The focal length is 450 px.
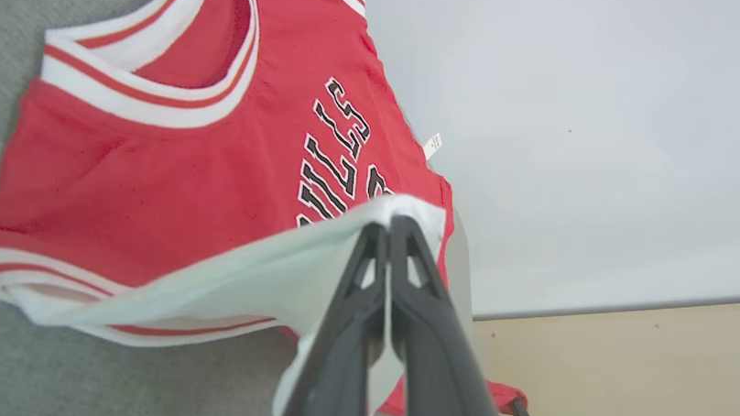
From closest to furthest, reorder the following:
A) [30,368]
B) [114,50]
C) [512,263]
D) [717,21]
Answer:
[30,368] → [114,50] → [717,21] → [512,263]

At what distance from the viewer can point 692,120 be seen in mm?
669

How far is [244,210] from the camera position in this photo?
0.245 metres

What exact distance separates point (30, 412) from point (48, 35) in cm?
13.9

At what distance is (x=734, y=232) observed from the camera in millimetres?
856

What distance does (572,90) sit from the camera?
65.1cm

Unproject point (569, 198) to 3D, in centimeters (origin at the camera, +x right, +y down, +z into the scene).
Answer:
(37.6, -1.8, 83.0)

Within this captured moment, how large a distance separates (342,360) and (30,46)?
17.8 cm

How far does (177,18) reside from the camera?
233 mm

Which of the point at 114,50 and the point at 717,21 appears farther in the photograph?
the point at 717,21

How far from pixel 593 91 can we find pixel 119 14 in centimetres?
63.2

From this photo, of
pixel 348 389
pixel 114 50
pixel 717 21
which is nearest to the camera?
pixel 348 389

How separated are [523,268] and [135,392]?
3.185 feet

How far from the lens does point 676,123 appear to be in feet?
2.219

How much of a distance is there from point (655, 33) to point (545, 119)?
184mm

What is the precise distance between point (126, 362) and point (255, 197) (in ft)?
0.348

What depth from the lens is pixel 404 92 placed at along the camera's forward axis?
0.673 m

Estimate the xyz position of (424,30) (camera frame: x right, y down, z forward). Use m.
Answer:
(0.073, -0.236, 0.595)

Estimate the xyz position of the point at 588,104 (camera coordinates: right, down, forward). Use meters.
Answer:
(0.332, -0.157, 0.669)

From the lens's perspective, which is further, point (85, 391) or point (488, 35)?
point (488, 35)

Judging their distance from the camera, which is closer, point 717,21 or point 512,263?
point 717,21

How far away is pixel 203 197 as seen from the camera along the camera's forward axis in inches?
8.84

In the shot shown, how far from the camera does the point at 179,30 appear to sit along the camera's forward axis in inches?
9.11
